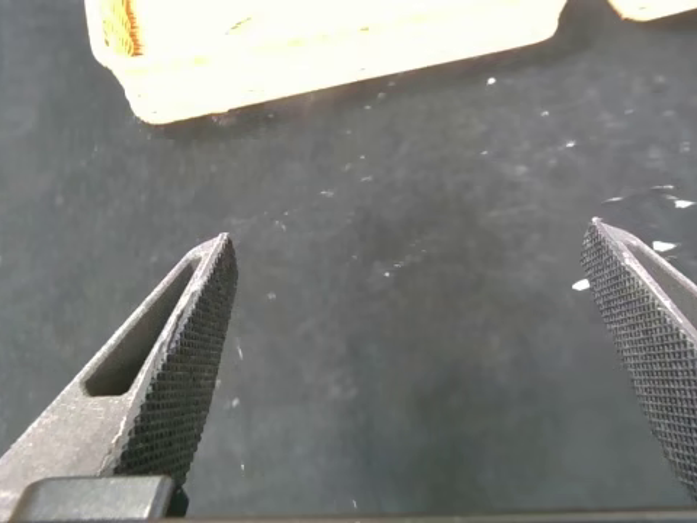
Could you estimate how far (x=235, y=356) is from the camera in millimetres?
333

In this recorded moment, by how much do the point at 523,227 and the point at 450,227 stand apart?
5.8cm

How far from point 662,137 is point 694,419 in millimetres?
399

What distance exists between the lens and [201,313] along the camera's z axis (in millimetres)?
103

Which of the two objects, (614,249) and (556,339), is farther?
(556,339)

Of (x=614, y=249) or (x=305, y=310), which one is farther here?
(x=305, y=310)

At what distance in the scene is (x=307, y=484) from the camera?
0.299 meters

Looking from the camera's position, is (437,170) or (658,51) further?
(658,51)

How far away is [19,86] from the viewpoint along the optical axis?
0.423 m

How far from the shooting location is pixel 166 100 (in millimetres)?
387

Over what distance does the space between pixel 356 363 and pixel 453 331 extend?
0.073 m

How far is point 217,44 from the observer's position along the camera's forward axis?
0.354 metres

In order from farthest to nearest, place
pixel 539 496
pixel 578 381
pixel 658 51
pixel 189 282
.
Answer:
pixel 658 51, pixel 578 381, pixel 539 496, pixel 189 282

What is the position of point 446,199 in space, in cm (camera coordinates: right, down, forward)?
(7.9, -5.0, 37.5)

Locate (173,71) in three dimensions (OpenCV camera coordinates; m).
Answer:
(-0.133, -0.145, 0.363)

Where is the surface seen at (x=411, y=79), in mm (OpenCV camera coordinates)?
(57, -165, 421)

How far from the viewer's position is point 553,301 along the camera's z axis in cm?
33.9

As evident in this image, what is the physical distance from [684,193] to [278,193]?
0.334m

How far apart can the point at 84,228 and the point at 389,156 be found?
0.248 m

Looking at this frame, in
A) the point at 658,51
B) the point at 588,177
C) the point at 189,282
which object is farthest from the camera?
the point at 658,51

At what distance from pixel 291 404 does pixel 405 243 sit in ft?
0.475

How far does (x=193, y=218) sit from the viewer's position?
0.374 metres

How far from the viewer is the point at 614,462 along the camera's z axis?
29.9 cm
